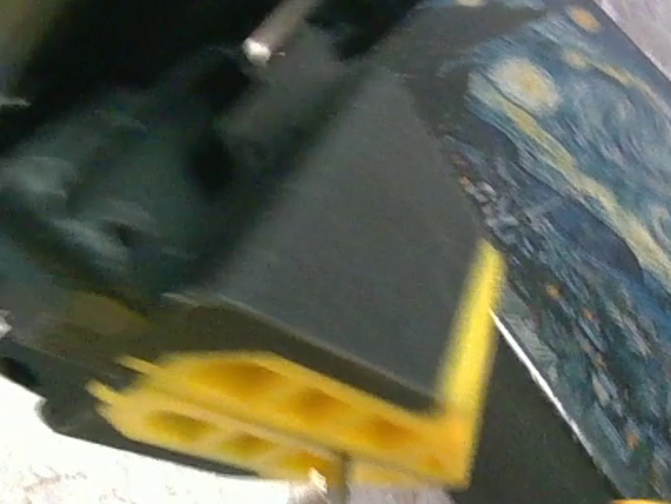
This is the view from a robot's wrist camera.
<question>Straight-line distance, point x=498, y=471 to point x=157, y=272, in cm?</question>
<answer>approx. 17.4 cm</answer>
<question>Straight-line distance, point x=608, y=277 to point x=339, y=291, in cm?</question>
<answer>approx. 16.5 cm</answer>
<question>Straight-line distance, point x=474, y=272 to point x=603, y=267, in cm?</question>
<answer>approx. 13.7 cm</answer>
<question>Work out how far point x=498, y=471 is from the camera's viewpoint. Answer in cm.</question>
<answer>approx. 21.1 cm</answer>
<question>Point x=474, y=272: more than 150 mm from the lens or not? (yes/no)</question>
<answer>no</answer>
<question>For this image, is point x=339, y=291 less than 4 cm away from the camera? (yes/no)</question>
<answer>no</answer>
